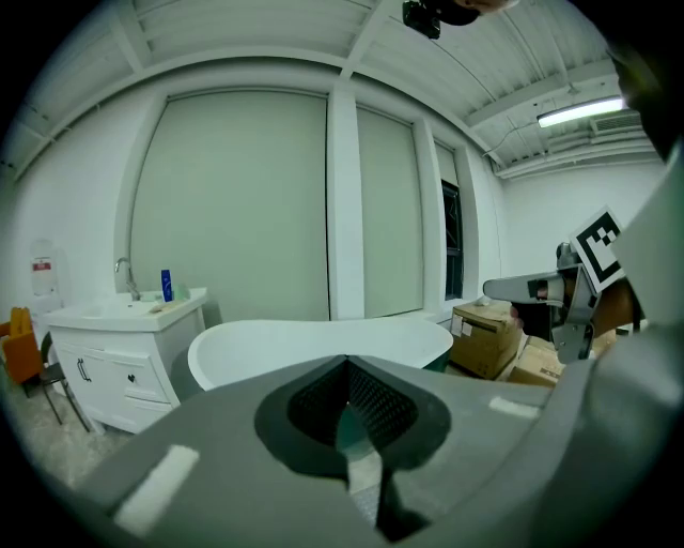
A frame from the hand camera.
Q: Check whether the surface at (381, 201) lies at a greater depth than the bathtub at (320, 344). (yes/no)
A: Yes.
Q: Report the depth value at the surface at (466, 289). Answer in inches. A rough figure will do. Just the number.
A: 68
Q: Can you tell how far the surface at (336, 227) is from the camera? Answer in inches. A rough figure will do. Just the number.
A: 40
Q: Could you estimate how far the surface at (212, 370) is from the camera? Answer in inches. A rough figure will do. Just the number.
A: 16
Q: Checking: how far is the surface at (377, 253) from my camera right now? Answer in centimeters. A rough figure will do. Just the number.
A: 132
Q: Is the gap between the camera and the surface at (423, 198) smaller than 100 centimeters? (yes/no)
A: No.
